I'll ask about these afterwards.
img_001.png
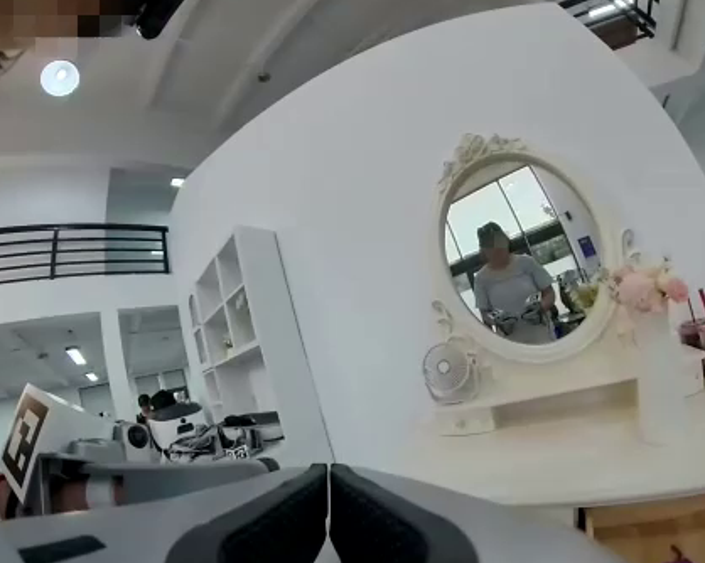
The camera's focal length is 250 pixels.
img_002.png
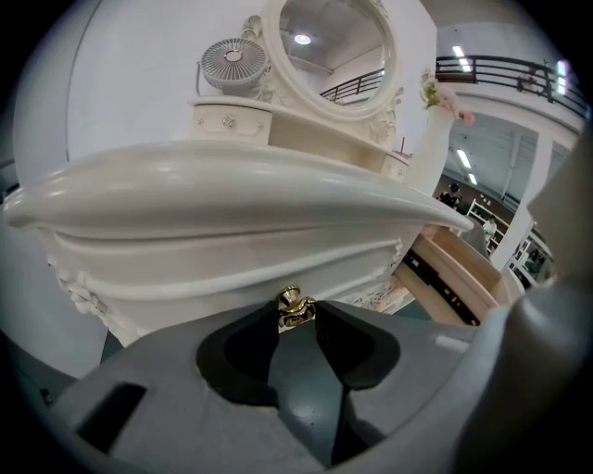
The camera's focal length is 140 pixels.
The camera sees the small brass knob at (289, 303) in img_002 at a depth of 10 cm.
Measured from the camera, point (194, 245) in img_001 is 235 cm away.
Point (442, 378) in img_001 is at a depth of 70 cm.
